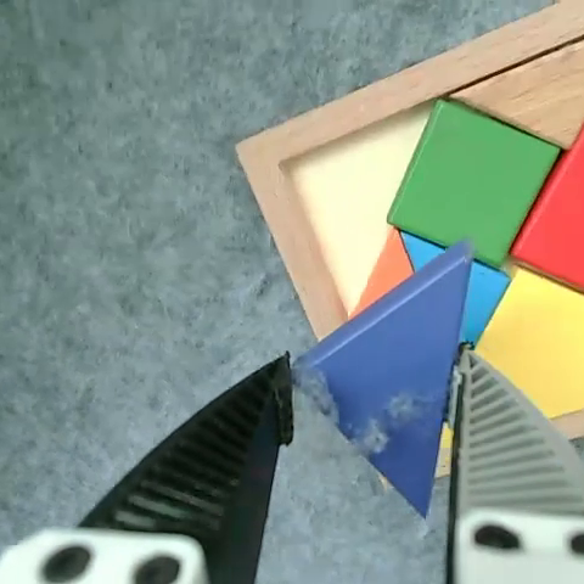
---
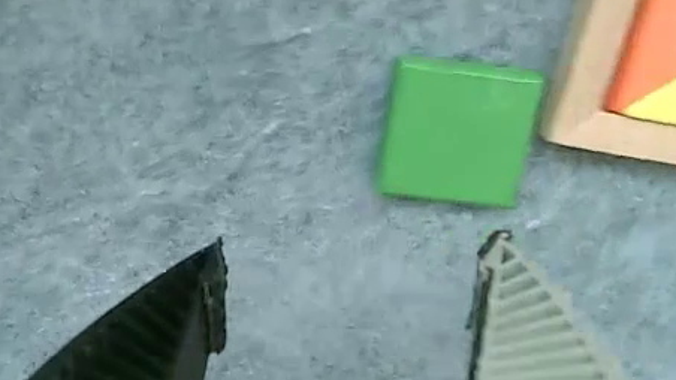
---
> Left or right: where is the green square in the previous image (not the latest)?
Right.
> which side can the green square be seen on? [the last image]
Right.
